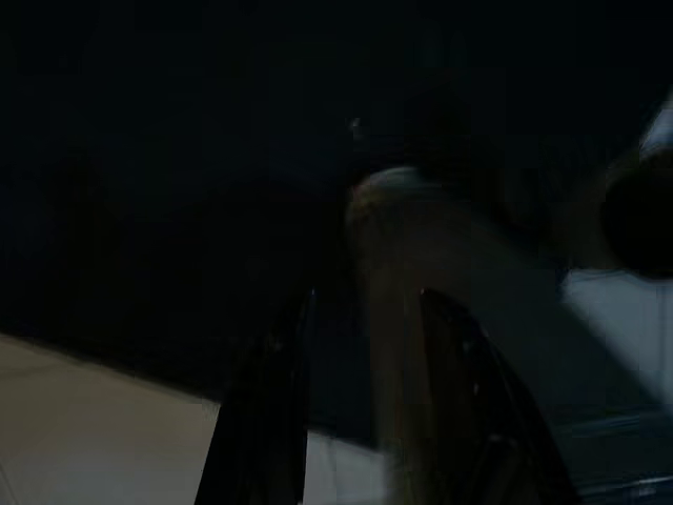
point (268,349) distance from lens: 8 cm.
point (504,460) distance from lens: 7 cm.
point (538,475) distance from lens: 6 cm.
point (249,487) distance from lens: 6 cm.
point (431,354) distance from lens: 10 cm.
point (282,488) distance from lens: 7 cm.
